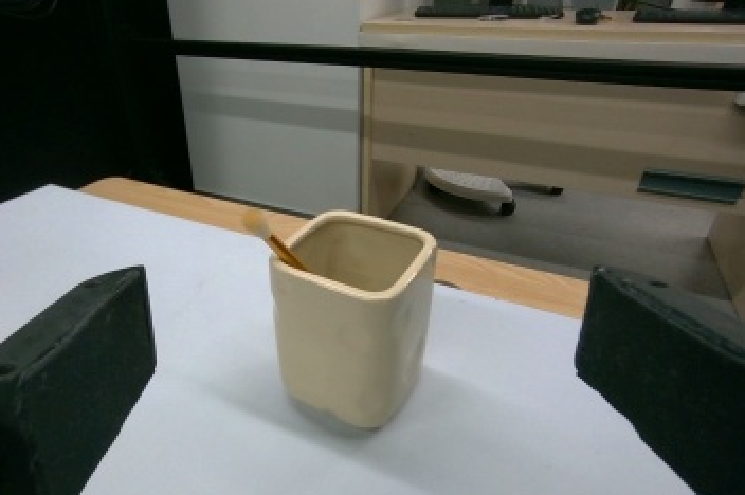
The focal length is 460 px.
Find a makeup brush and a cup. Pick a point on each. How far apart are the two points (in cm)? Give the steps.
Makeup brush: pixel (255, 225), depth ≈ 24.0 cm
Cup: pixel (352, 305), depth ≈ 23.1 cm
Gap across the image ≈ 6.5 cm
Depth gap = 24.0 - 23.1 = 0.9 cm
Total distance = sqrt(gap across the image^2 + depth gap^2) = sqrt(6.5^2 + 0.9^2) = 6.6 cm
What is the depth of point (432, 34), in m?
1.231
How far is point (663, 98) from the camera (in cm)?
109.1
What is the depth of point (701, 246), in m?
1.641
